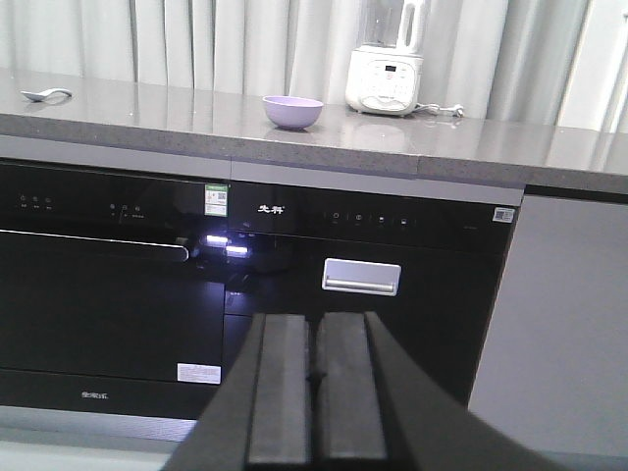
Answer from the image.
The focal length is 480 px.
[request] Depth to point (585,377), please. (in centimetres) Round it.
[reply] ~113 cm.
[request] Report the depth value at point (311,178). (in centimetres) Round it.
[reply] ~98 cm.
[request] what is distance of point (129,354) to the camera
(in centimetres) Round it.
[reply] ~112 cm.
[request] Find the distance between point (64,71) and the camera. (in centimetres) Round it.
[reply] ~153 cm.
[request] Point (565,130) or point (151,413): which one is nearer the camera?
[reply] Point (151,413).
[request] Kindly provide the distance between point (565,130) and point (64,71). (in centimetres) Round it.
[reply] ~155 cm.
